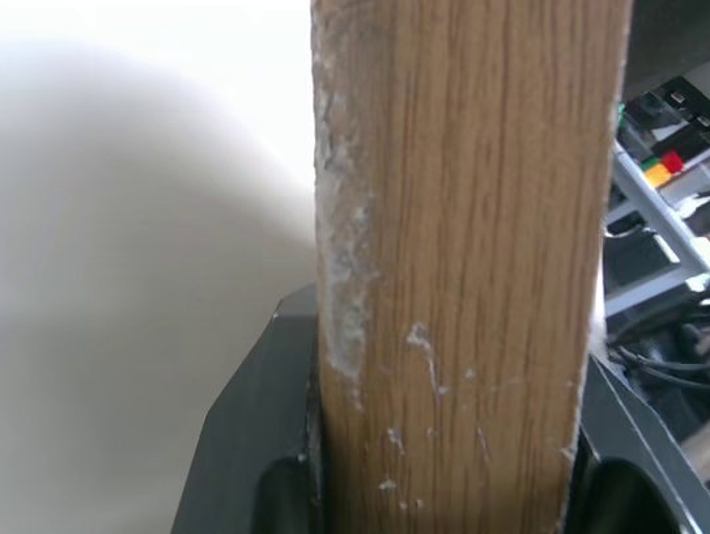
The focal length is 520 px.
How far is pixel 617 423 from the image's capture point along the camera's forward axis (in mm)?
65

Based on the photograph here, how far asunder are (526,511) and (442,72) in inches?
2.00

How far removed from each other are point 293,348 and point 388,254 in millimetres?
22

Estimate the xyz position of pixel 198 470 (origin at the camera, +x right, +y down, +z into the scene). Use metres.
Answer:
(-0.017, 0.022, 0.057)

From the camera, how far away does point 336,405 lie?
0.06 metres

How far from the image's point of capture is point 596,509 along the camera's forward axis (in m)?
0.06

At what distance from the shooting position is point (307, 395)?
0.207ft

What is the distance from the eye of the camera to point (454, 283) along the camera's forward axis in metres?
0.06

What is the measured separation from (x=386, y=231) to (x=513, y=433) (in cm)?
2.7

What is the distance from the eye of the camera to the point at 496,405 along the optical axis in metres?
0.06

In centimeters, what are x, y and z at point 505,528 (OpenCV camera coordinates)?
(1.8, 3.1, 6.1)

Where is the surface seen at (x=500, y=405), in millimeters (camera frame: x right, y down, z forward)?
(16, 15, 58)

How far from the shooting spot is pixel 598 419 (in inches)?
2.55

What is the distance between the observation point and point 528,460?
0.194 feet

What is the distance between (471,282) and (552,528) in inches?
1.25

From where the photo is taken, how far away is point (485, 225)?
0.184ft

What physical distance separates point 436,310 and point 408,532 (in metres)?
0.03
